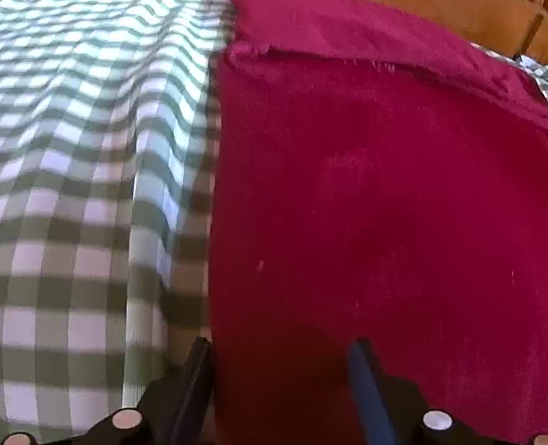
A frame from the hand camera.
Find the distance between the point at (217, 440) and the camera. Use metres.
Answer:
0.107 metres
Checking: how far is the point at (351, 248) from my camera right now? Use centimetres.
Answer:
16.9 centimetres
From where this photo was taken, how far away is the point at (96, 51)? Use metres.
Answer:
0.258 metres
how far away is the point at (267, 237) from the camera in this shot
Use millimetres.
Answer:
164 millimetres
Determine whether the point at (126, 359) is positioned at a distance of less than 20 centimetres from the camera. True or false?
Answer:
True
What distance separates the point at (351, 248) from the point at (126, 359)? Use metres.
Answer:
0.106 metres
